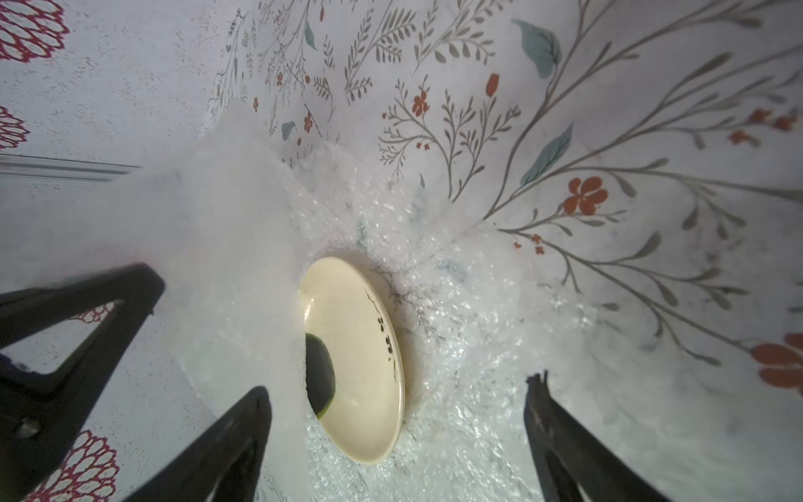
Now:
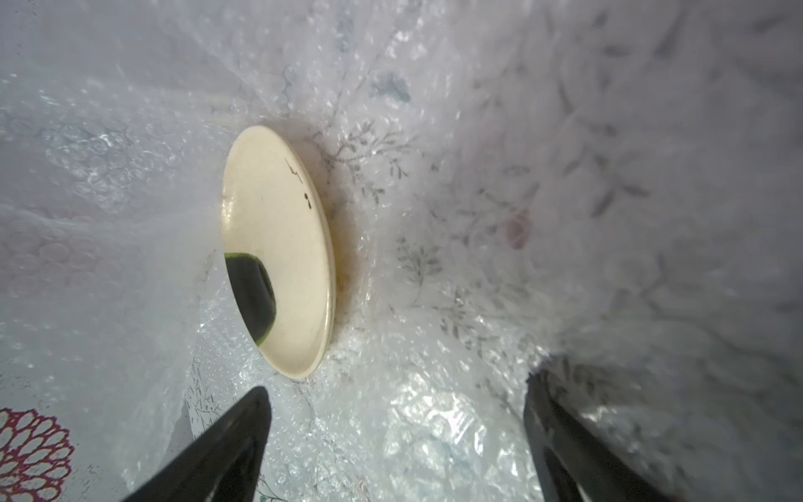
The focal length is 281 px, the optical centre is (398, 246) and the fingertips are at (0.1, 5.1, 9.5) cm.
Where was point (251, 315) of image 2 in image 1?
[312, 389]
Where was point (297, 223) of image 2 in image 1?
[368, 336]
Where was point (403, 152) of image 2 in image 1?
[462, 319]
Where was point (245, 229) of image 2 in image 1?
[310, 317]
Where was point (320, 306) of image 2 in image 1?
[383, 410]
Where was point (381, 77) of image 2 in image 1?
[447, 260]
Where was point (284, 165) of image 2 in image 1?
[361, 292]
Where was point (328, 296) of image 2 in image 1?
[397, 409]
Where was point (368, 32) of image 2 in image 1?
[439, 224]
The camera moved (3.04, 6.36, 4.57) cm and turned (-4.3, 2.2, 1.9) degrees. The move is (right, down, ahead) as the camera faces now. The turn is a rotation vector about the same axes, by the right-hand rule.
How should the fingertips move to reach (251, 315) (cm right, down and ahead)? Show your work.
In image 1: (312, 389)
Lens distortion: small, but non-square pixels can throw off triangulation
Depth: about 22.8 cm
Right of the camera: about -12.0 cm
Down from the camera: about 5.2 cm
From the fingertips = (right, down, depth) - fingertips = (-12.0, 5.2, 22.8) - (0.1, 5.1, 9.5) = (-12.1, 0.1, 13.3) cm
Between the fingers? no
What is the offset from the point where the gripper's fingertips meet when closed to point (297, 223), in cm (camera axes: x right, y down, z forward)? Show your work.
In image 1: (368, 336)
Lens distortion: small, but non-square pixels can throw off triangulation
Depth: about 17.5 cm
Right of the camera = (x - centre x) * depth / focal length = (297 - 398) * 17.5 / 281 = -6.3 cm
Down from the camera = (y - centre y) * depth / focal length = (223 - 246) * 17.5 / 281 = -1.4 cm
From the fingertips = (right, down, depth) - fingertips = (-6.3, -1.4, 17.5) - (0.1, 5.1, 9.5) = (-6.4, -6.5, 8.0) cm
Between the fingers? no
